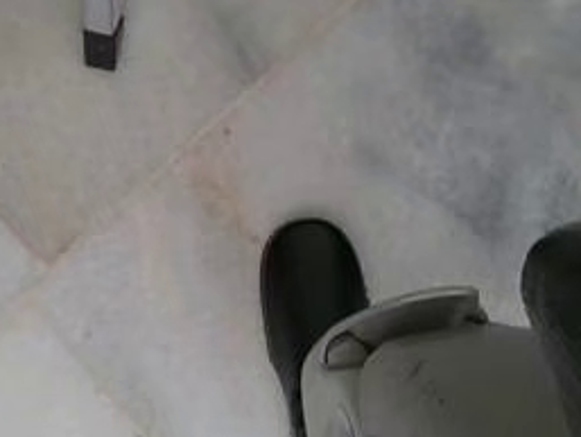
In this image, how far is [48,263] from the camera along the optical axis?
620mm

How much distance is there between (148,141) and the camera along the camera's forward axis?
619 millimetres

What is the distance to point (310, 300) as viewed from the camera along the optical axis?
1.943 ft

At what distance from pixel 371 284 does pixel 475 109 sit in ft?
0.449

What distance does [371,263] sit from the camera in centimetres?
63.3

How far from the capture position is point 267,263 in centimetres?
61.9

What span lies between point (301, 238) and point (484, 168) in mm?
134

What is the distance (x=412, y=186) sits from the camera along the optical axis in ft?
2.074

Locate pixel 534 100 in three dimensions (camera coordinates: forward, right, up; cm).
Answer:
(63.4, 16.2, 8.0)

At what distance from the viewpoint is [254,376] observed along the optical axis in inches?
24.89

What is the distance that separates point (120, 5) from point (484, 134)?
259mm

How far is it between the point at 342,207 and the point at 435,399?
36.5 cm

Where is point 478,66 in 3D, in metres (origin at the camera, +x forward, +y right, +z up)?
(0.631, 0.125, 0.103)

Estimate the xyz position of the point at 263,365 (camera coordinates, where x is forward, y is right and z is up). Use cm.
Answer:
(63.2, -2.0, -10.1)

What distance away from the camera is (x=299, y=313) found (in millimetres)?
592

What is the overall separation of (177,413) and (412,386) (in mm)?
364

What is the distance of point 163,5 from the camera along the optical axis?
614 millimetres

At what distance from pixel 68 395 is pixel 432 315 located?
0.340 meters
